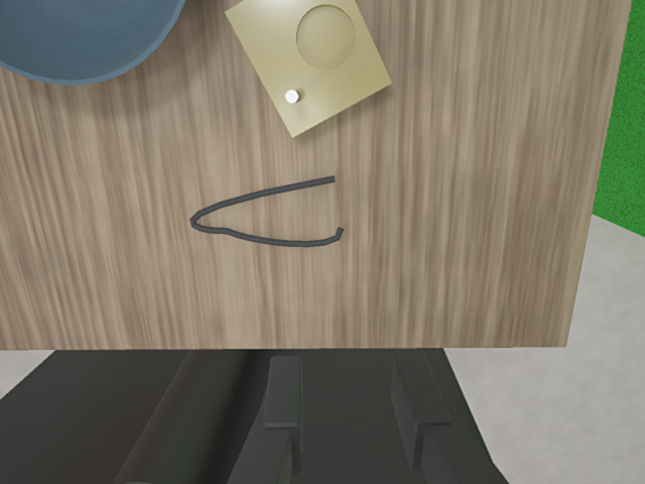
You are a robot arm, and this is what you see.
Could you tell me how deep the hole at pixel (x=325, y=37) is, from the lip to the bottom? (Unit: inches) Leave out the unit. 0.2
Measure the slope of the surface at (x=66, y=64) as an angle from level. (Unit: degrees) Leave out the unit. 59
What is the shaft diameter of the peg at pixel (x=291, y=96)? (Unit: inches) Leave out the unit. 0.3
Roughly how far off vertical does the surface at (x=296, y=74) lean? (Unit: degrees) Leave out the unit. 90
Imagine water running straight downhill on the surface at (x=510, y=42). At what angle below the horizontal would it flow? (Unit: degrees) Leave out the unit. 0
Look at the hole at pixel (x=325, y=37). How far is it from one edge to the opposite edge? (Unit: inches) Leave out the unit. 1.5
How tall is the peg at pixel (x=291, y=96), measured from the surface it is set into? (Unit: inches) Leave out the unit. 1.2
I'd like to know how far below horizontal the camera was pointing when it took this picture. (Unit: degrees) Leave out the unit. 71
